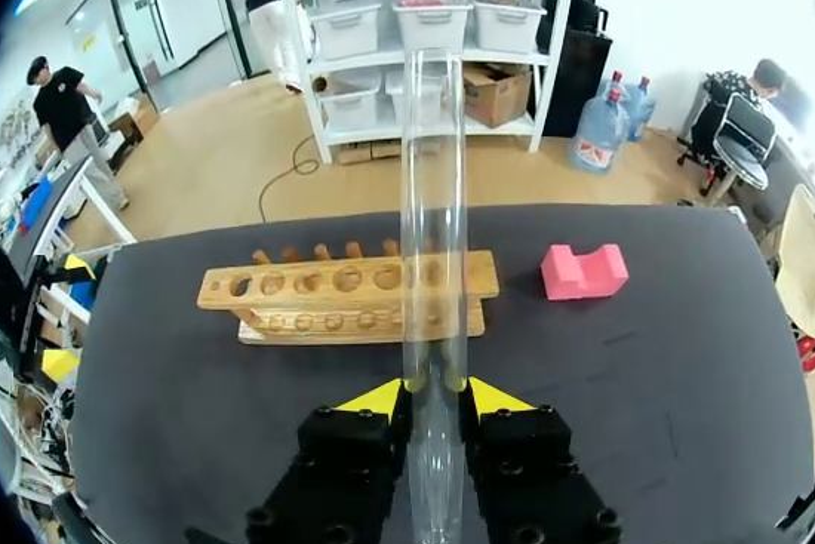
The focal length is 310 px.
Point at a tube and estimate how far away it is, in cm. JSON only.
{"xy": [431, 134], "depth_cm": 10.1}
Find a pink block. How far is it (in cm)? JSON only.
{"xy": [597, 274], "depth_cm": 29.1}
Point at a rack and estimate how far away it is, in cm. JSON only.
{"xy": [386, 131], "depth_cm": 144.0}
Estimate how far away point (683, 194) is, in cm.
153.6
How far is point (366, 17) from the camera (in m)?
0.93
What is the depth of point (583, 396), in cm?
25.0
